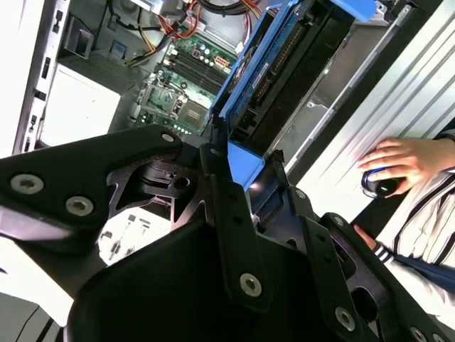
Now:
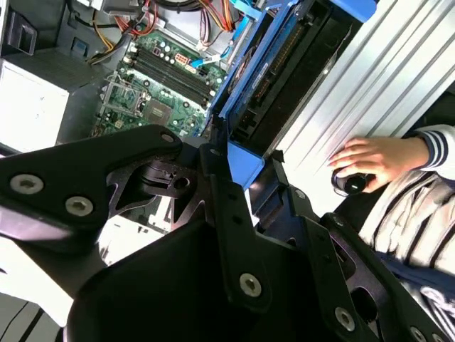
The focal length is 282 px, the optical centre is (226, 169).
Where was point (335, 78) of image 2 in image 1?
hidden
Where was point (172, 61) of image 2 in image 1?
[211, 64]
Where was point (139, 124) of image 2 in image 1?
[174, 126]
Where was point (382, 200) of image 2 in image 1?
[406, 203]
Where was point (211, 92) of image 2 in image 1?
hidden
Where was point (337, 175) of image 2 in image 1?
[368, 177]
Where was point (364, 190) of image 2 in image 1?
[395, 192]
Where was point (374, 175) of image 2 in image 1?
[405, 177]
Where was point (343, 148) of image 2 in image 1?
[374, 149]
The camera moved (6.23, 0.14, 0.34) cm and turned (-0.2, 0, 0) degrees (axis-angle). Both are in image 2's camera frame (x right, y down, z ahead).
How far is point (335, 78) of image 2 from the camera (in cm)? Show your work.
In image 1: hidden, so can't triangulate
Depth ≈ 48.2 cm
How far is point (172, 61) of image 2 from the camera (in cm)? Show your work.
In image 1: (211, 64)
Lens distortion: small
Corrected for the turn = (211, 64) rotated by (0.2, 0, 0) degrees = (211, 63)
Parallax in x = 211 - 172 = 39 px
Pixels from centre = 211 - 226 = -15 px
Depth = (focal length × move right - pixels from centre × move ahead) / parallax = (282 × 6.23 - (-15) × 0.34) / 39 = (1756.86 - (-5.1)) / 39 = 1761.96 / 39 = 45.2 cm
